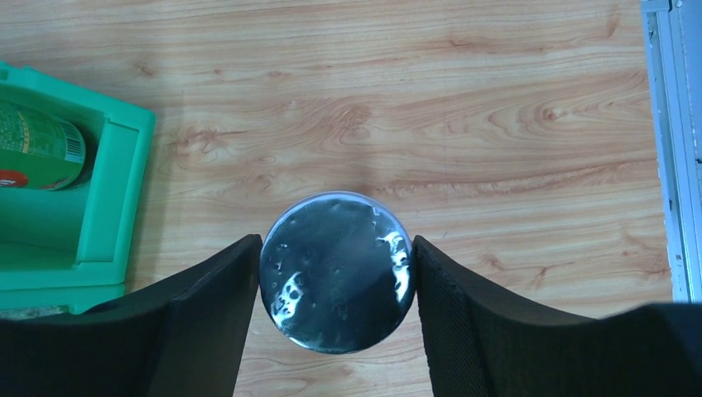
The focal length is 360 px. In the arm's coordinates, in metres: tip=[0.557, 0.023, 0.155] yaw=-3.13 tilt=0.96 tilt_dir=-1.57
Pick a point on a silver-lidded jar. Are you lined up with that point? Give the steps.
Silver-lidded jar: pixel (337, 280)
Spot straight below the gripper: (333, 242)
Offset right in the image ≈ 0.002 m
Offset up in the image ≈ -0.012 m
Image right, in the arm's axes = (cos(yaw), sin(yaw)) = (cos(-3.13), sin(-3.13)) = (-1.000, -0.012)
Image up, in the arm's axes = (-sin(yaw), cos(yaw)) = (0.012, -1.000)
Move = offset right × image right + offset up × image up = 0.002 × (-1.000, -0.012) + (-0.012) × (0.012, -1.000) = (-0.002, 0.012) m
Goal = tip + move = (0.557, 0.023) + (-0.002, 0.012) = (0.555, 0.035) m
Distance to move = √((-0.002)² + 0.012²) = 0.012 m
Lined up (within 0.02 m)? 0.012 < 0.02, so yes
